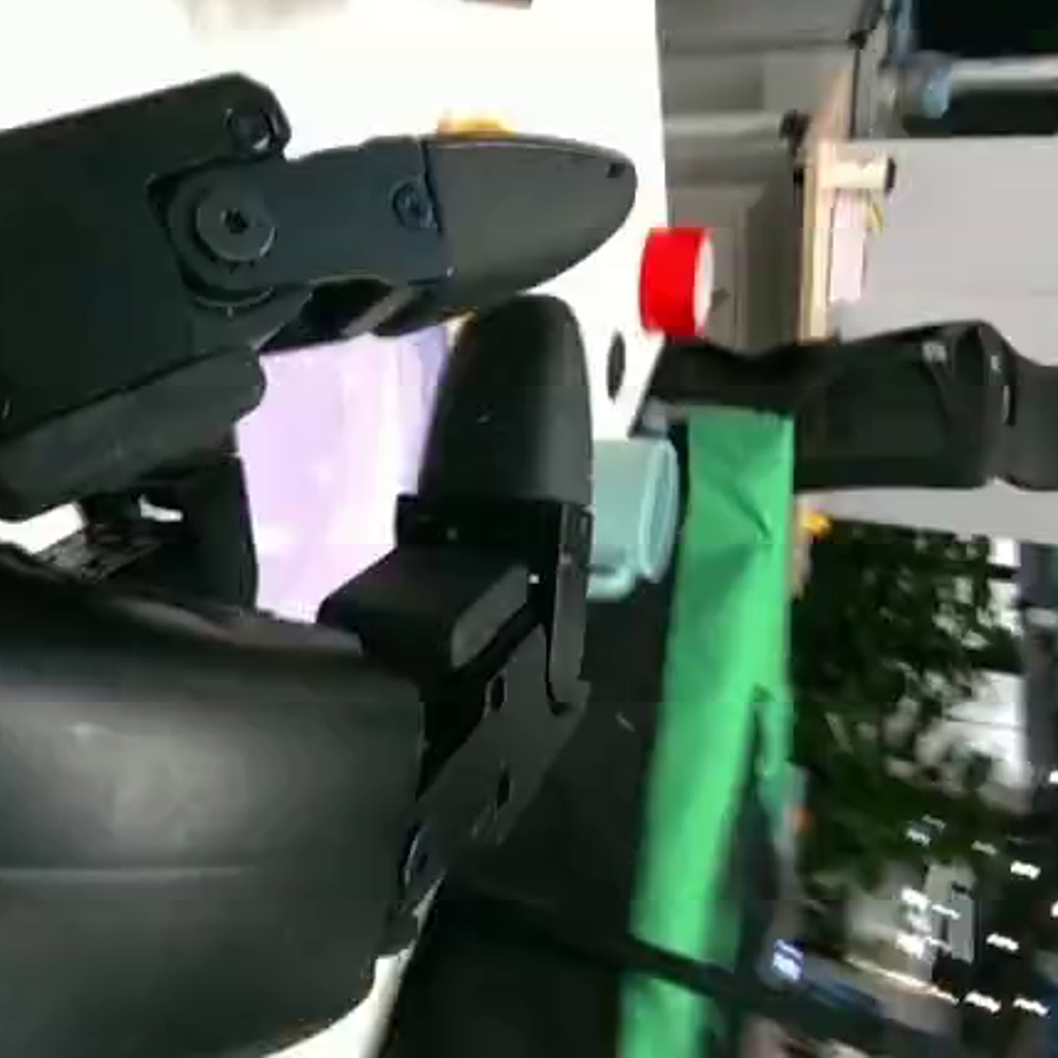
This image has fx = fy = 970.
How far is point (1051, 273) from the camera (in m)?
1.859
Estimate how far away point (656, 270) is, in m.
0.801
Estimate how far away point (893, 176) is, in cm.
184.0
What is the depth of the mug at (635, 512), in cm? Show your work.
Actual size ~ 8.4 cm
Edges: (632, 588), (638, 438)
Apparent size = sqrt((638 - 632)**2 + (588 - 438)**2) = 150 px
Depth = focal length * actual size / apparent size = 970 * 8.4 / 150 = 54.3 cm
